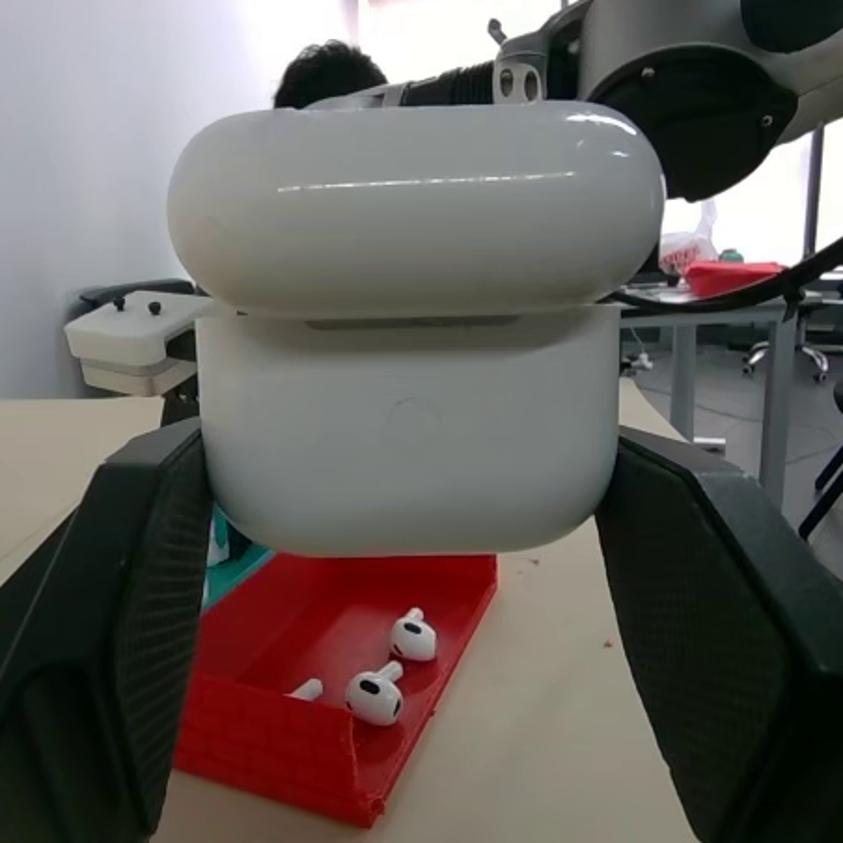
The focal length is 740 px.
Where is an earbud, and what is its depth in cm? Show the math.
Pixel: (372, 694)
Edges: (345, 693), (400, 693)
Span in the image = 400 - 345 = 55 px
True span ≈ 2.0 cm
Distance from the camera = focal length × true span / span in the image = 740 × 2.0 / 55 = 26.9 cm
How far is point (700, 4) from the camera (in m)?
0.234
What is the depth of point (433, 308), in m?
0.079
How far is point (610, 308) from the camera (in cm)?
8.6
